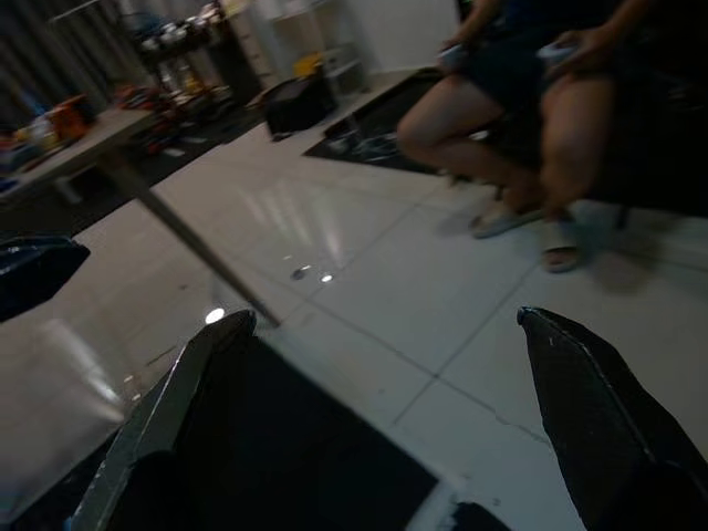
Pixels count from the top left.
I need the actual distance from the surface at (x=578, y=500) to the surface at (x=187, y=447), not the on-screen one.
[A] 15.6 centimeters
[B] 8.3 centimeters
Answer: B
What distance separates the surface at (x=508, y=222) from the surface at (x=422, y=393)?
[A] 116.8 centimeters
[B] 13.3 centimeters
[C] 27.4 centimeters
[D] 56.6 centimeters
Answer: D
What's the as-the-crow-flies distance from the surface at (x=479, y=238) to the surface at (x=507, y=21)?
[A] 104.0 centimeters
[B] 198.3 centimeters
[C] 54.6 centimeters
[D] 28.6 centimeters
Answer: C
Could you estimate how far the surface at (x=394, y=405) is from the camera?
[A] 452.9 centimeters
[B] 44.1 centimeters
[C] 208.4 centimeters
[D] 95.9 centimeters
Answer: D
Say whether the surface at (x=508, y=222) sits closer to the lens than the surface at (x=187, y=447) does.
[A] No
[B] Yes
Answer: A
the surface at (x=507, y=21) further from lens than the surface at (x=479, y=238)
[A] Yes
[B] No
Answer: B
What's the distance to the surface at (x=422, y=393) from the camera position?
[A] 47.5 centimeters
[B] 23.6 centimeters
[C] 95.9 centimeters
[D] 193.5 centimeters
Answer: C
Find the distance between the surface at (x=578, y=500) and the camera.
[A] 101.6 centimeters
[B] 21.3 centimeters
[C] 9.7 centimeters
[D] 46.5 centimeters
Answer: C
